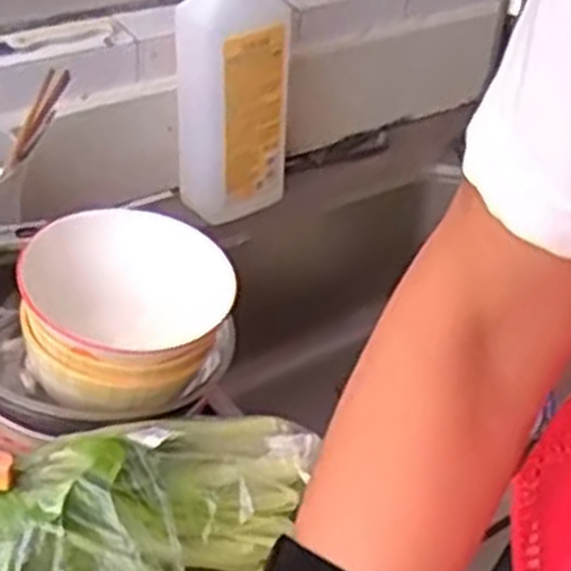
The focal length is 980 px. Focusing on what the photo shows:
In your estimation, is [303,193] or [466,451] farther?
[303,193]

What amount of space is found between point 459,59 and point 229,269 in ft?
2.852

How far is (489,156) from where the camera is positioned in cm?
35.5

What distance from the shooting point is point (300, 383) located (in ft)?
3.706

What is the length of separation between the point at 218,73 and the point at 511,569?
55.0cm

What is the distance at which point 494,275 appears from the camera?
1.261ft

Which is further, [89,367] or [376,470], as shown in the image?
[89,367]

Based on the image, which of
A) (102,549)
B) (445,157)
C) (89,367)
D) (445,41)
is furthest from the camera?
(445,41)

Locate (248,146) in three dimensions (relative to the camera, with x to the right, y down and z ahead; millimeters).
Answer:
(-36, -135, 960)

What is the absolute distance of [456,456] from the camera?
404 millimetres

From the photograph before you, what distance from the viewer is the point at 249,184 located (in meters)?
0.984

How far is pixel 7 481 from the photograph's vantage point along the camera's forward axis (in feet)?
1.893

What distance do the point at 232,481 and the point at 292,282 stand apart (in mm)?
483

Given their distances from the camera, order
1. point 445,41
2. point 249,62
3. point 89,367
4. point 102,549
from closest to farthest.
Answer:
point 102,549, point 89,367, point 249,62, point 445,41

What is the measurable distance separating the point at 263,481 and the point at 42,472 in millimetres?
142

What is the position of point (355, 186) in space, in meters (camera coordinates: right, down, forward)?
(0.079, -0.111, 1.115)

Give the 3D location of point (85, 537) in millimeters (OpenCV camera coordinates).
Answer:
(-114, 144, 558)

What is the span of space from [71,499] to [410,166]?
0.694 metres

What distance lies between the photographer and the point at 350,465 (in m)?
0.410

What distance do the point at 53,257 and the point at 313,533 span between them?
14.94 inches

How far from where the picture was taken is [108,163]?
965 millimetres

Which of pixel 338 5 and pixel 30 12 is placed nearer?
pixel 30 12

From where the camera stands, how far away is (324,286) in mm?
1117
